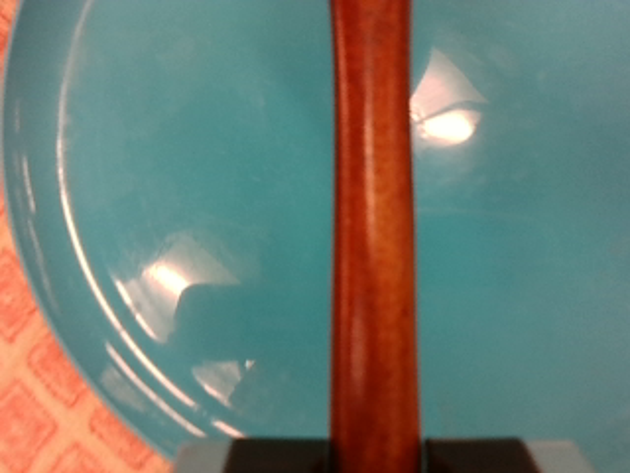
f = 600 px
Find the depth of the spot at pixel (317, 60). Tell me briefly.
About 13.5cm from the camera.
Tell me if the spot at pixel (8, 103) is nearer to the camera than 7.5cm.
Nope
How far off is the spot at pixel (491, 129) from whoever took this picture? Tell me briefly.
Approximately 13.1cm.
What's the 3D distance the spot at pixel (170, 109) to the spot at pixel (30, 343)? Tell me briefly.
Straight line: 6.7cm.
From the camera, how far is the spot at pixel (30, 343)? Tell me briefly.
Its depth is about 14.9cm.
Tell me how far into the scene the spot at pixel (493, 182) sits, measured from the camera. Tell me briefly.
Roughly 13.1cm.
